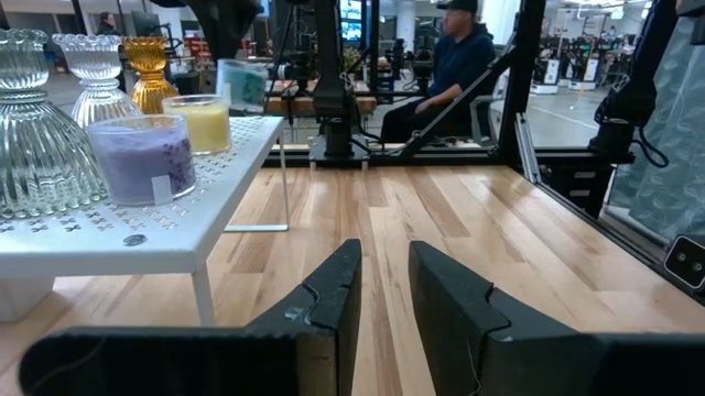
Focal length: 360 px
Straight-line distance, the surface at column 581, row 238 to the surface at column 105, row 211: 54 cm.
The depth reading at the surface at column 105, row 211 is 20 cm.
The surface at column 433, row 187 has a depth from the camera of 66 cm.
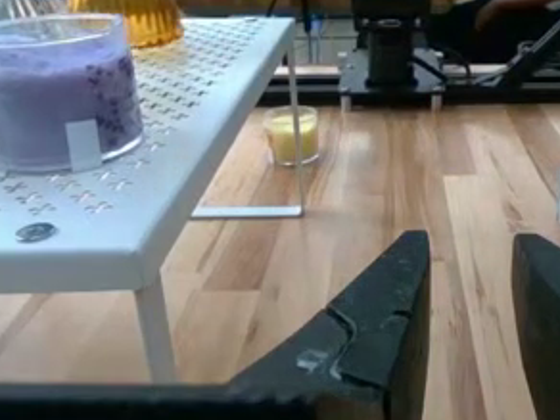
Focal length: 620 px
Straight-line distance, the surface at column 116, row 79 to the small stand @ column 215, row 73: 10 cm.
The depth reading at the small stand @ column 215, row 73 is 32 cm.
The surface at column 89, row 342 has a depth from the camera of 40 cm.
